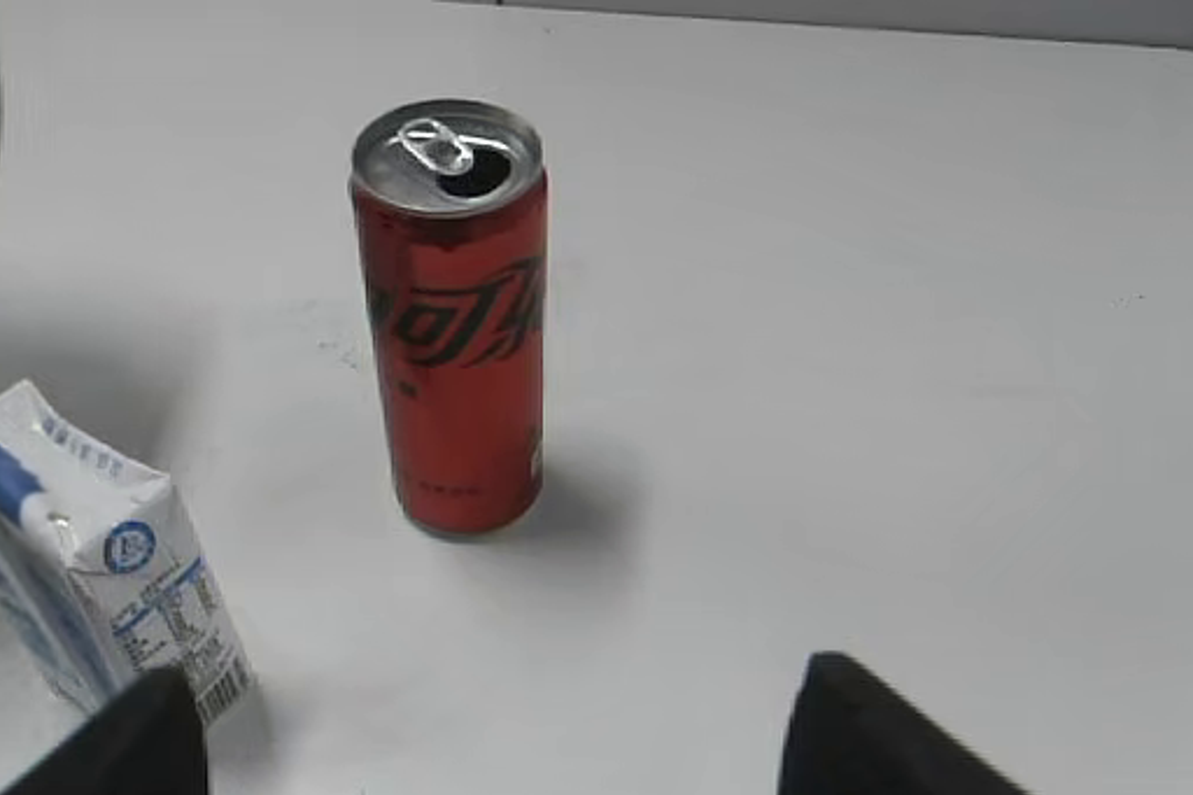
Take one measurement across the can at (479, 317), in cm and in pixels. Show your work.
Actual size ≈ 5.0 cm
Endpoints: (371, 317), (541, 317)
Apparent size = 541 - 371 = 170 px
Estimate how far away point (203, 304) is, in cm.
48.6
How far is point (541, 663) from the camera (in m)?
0.37
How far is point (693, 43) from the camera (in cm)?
61.4
